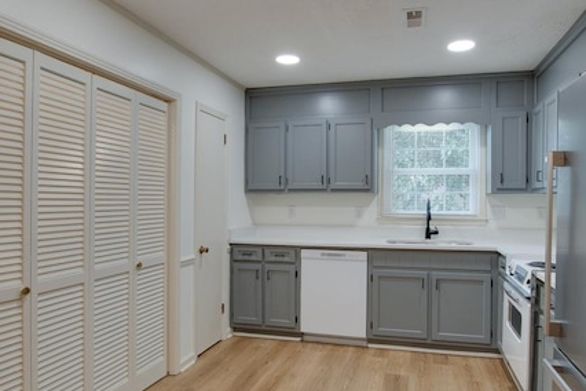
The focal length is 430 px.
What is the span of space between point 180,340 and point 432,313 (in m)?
2.07

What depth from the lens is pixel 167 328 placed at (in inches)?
123

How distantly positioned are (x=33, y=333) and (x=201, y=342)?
168 centimetres

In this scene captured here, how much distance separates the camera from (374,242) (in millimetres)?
3902

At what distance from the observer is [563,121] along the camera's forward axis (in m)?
1.36

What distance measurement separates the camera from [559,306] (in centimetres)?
133

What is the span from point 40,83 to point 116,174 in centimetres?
67

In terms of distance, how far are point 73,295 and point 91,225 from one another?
0.39 metres

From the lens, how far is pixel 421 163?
4.29 m

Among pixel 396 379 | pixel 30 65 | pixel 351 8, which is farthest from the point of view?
pixel 396 379

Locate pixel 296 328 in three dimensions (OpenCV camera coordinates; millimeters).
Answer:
(36, 1239, 3932)

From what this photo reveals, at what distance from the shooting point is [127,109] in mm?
2727

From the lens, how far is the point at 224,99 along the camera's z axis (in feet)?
13.3

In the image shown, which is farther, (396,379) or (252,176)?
(252,176)

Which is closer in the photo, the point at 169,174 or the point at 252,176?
the point at 169,174

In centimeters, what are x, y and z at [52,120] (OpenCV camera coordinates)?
(-121, -38, 219)

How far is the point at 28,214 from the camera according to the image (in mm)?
2029

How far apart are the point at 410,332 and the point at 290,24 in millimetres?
2648

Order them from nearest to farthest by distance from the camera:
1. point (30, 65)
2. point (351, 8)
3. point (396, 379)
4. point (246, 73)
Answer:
point (30, 65) → point (351, 8) → point (396, 379) → point (246, 73)

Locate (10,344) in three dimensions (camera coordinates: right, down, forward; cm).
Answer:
(-127, 67, 193)

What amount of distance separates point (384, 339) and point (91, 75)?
305 centimetres

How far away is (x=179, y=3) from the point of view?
2554 mm

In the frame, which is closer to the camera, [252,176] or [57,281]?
[57,281]
